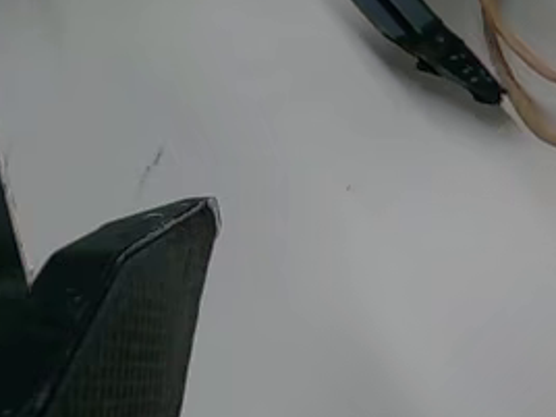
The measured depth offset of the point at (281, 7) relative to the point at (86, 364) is 206 mm.
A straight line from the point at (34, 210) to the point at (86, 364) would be 213 mm long.
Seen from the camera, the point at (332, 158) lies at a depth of 244 mm.
